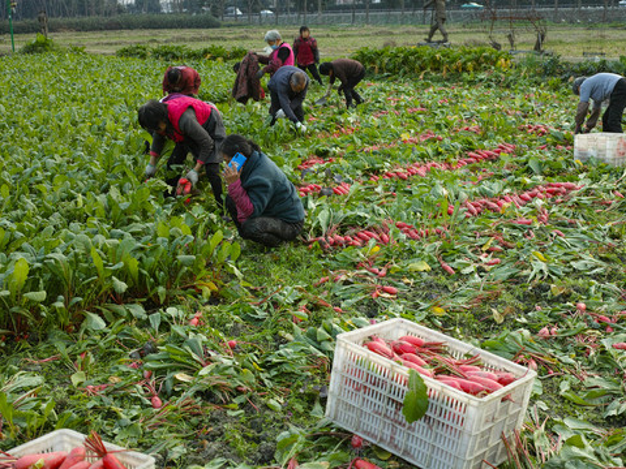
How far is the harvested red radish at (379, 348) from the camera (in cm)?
339.9
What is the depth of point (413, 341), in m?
3.58
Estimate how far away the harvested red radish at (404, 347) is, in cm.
351.6
